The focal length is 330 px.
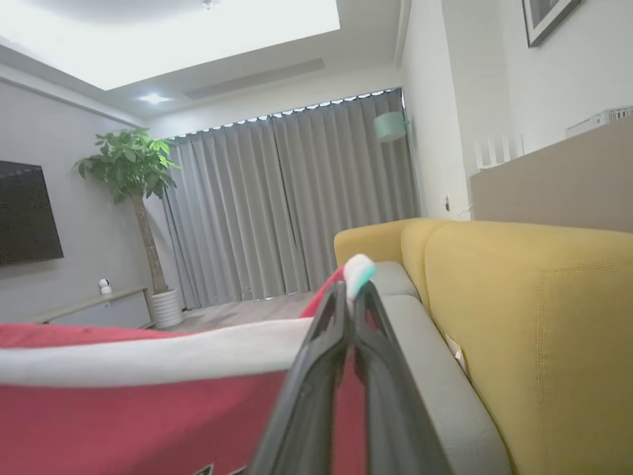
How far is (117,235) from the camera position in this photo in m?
3.331

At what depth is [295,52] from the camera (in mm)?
3169

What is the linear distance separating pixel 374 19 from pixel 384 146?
3.913 feet

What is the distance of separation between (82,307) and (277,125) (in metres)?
2.571

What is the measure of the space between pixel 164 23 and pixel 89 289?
2195 millimetres

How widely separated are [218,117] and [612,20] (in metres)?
3.651

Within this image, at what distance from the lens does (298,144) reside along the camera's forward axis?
3.792 metres

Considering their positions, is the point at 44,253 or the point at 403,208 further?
the point at 403,208

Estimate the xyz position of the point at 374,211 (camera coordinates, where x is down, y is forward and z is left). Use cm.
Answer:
(-29.5, 369.3, -66.0)

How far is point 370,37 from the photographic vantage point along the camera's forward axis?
3.067 m

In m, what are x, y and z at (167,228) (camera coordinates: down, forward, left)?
(-0.096, 4.026, 1.747)

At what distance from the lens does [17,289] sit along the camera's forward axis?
234.5 cm

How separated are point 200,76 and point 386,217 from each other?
2334 mm

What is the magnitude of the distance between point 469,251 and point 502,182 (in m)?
0.593

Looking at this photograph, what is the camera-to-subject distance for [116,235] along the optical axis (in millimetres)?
3315

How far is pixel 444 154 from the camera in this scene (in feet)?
6.864

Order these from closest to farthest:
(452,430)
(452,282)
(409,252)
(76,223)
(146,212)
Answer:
(452,430) → (452,282) → (409,252) → (76,223) → (146,212)

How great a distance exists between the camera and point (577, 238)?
536 mm

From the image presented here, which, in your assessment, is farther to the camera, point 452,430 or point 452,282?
point 452,282

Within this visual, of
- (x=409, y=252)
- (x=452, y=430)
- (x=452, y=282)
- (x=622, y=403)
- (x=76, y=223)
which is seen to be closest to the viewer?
(x=622, y=403)

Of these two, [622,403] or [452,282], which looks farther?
[452,282]

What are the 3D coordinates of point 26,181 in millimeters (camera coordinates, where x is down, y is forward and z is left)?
(-393, 2478, 2056)

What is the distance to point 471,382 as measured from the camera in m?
0.820
